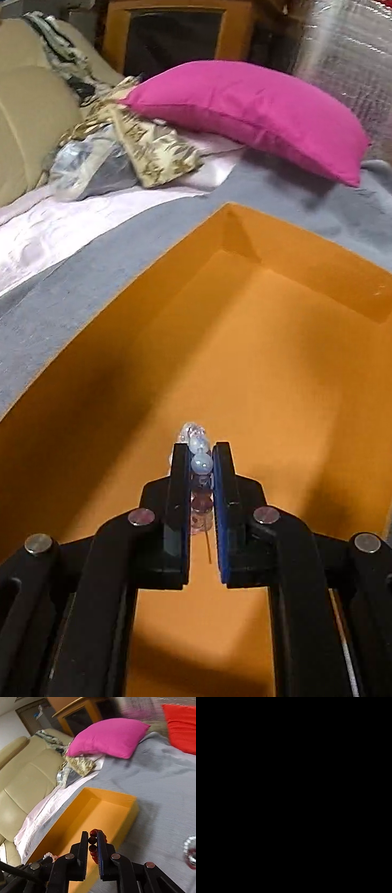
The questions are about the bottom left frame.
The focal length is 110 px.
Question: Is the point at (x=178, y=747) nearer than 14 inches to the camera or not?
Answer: no

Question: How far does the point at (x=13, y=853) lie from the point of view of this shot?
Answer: Somewhere near 17.0 inches.

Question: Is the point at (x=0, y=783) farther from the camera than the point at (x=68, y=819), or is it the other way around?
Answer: The farther one is the point at (x=0, y=783).

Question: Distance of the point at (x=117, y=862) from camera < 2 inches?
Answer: no

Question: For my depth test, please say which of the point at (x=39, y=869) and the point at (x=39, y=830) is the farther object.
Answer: The point at (x=39, y=830) is more distant.

